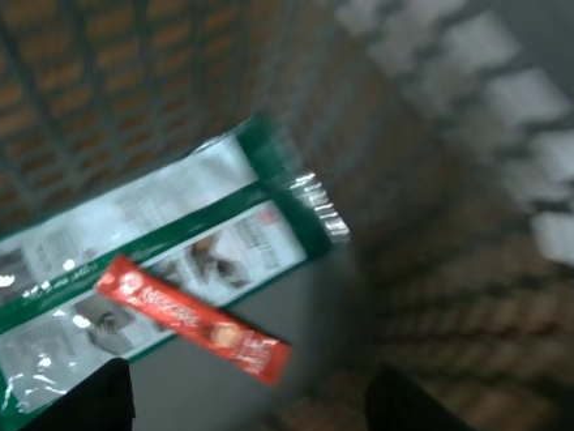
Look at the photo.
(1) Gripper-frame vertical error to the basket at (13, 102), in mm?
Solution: up by 33 millimetres
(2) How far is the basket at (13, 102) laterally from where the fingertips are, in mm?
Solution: left by 142 millimetres
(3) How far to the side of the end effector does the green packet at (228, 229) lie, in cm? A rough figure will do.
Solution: left by 2 centimetres
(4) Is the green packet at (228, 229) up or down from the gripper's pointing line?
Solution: down
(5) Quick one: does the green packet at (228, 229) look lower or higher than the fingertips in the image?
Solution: higher
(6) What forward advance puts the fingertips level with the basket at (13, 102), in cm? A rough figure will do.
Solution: 19 centimetres
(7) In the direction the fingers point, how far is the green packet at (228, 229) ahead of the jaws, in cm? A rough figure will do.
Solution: 27 centimetres
